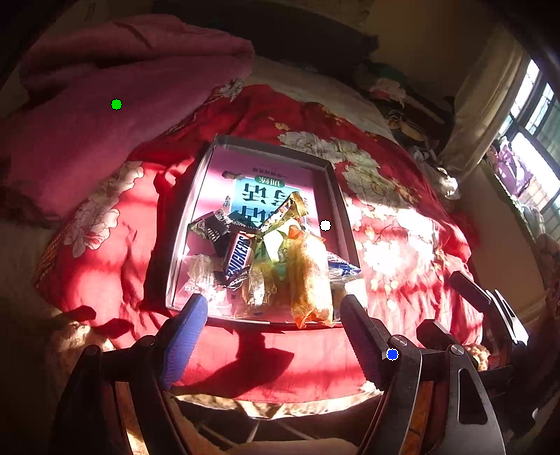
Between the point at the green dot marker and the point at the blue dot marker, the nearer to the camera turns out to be the point at the blue dot marker.
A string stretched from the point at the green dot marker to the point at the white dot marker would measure 42.0 centimetres.
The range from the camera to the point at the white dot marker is 33.5 centimetres.
